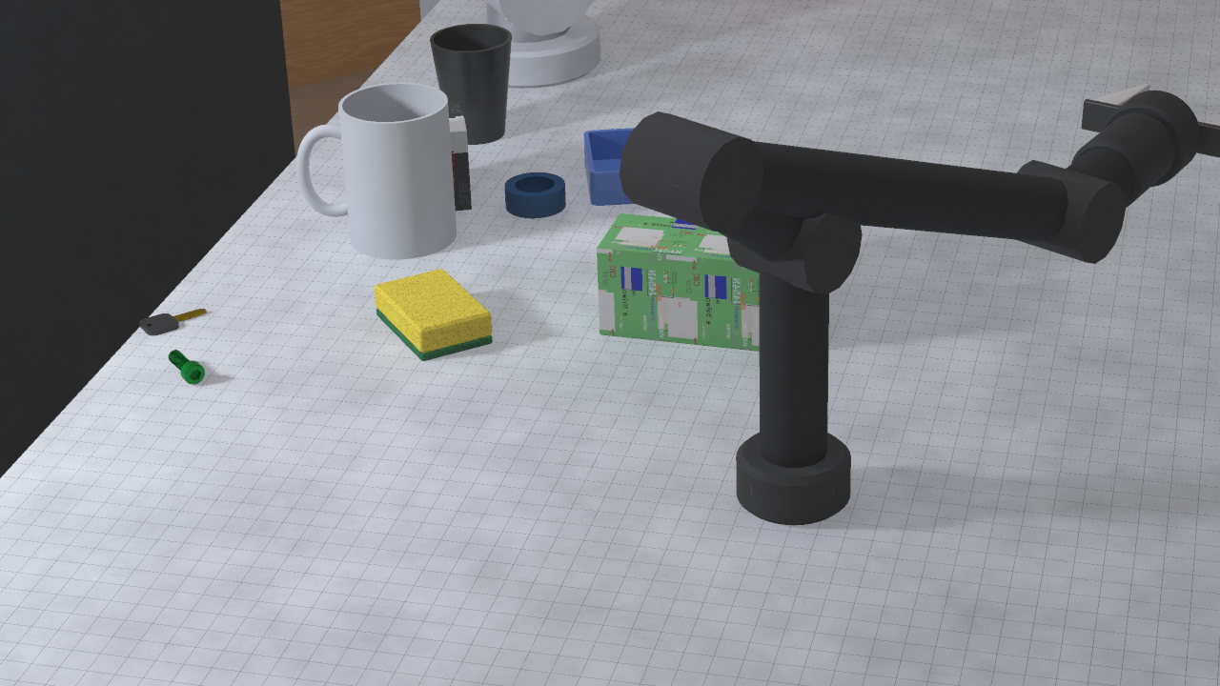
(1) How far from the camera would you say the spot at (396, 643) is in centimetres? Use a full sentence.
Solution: From the lens, the spot at (396, 643) is about 140 cm away.
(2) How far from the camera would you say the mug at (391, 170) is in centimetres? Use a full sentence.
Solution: From the lens, the mug at (391, 170) is about 183 cm away.
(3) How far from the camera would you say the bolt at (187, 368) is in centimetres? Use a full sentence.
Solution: From the lens, the bolt at (187, 368) is about 169 cm away.
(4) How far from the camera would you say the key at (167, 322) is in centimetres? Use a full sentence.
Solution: From the lens, the key at (167, 322) is about 177 cm away.
